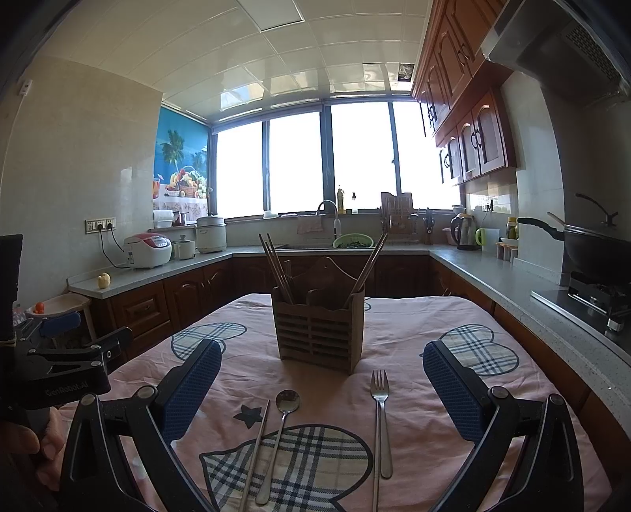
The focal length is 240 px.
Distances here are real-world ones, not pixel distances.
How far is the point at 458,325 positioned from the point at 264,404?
0.466 m

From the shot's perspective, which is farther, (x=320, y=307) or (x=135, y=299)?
(x=135, y=299)

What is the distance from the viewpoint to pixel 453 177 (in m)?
1.591

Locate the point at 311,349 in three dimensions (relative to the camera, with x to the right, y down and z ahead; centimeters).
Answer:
(-1.5, 13.8, 40.7)

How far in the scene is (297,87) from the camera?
1.813 m

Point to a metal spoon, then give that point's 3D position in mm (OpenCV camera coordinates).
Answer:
[278, 433], at (-51, 205, 250)

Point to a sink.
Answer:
[309, 247]

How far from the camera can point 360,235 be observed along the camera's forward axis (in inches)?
75.23

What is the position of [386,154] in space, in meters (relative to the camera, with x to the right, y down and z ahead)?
(0.651, -1.125, 2.114)

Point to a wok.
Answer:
(592, 246)

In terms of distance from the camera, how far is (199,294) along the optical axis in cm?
142.9

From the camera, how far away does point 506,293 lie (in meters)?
0.551

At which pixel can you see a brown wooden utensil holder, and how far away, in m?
(318,329), 0.392 m

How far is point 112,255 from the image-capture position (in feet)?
3.876

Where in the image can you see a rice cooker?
(148, 250)

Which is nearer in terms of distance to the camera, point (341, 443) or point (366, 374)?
point (341, 443)

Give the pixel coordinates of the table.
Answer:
[414, 315]

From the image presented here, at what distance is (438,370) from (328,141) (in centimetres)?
247.8

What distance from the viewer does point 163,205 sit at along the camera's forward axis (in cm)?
179.9

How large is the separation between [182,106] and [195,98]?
19.2cm

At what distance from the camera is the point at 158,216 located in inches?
63.99

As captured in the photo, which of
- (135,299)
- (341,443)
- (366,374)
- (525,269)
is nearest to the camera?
(341,443)

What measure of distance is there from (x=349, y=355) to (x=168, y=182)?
2.251 metres
